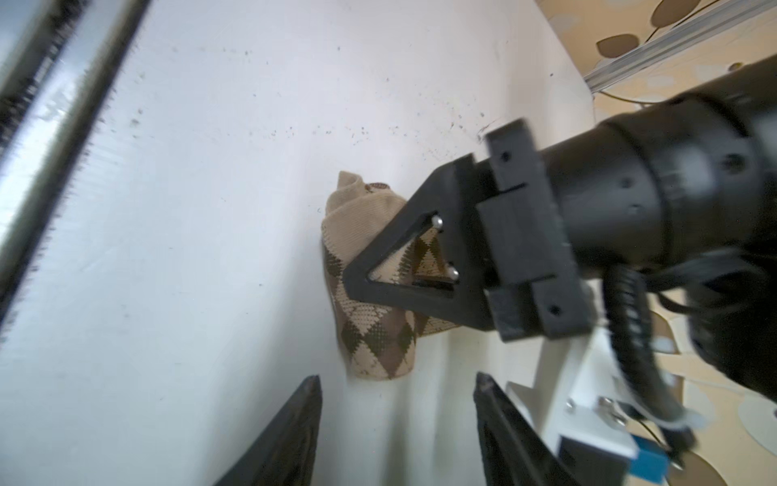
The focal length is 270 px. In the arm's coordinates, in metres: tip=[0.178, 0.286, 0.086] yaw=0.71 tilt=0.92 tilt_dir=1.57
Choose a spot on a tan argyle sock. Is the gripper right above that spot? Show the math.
Tan argyle sock: at (378, 331)
Spot straight below the gripper: (302, 353)
Offset right in the picture ≈ 0.023 m
Offset up in the picture ≈ 0.013 m
Picture right, in the arm's axes = (cos(yaw), sin(yaw)) = (cos(0.71), sin(0.71)) = (0.758, 0.652)
Picture up, in the arm's axes = (-sin(yaw), cos(yaw)) = (-0.652, 0.758)
Move = offset right × picture right + offset up × picture up = 0.023 × (0.758, 0.652) + 0.013 × (-0.652, 0.758) = (0.009, 0.025) m
New position = tip + move = (0.178, 0.286) + (0.009, 0.025) = (0.187, 0.311) m
Distance to move = √(0.009² + 0.025²) = 0.027 m
Lined up (within 0.02 m)? 0.027 ≥ 0.02, so no
